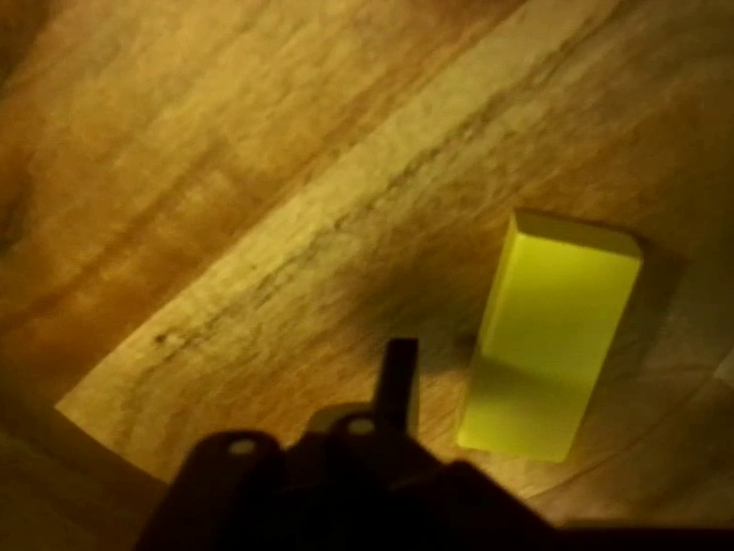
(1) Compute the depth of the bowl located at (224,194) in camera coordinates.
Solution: approx. 15.1 cm
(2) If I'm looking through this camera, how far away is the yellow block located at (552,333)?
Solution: approx. 15.7 cm
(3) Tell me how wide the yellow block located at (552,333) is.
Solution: approx. 3.0 cm
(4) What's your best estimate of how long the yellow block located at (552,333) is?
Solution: approx. 6.1 cm
